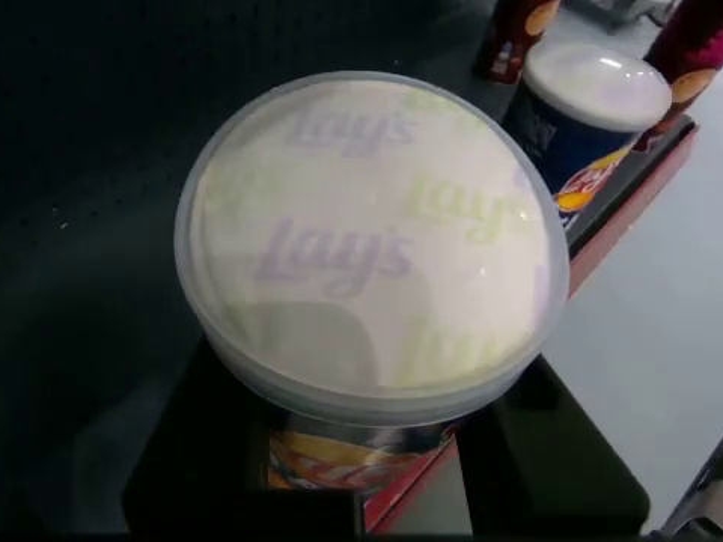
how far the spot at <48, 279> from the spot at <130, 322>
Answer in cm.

The distance from the spot at <48, 279> to the spot at <130, 322> is 7.7 cm.

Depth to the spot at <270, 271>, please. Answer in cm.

The estimated depth of the spot at <270, 271> from the camera is 6.8 cm.

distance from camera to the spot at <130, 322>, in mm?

The camera is separated from the spot at <130, 322> by 344 mm.

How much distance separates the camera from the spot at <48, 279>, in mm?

Relative to the camera, the spot at <48, 279> sits at a depth of 353 mm.

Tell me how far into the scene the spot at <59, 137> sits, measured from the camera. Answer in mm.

The distance from the camera to the spot at <59, 137> is 327 mm.

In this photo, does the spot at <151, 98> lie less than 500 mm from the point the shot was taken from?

yep

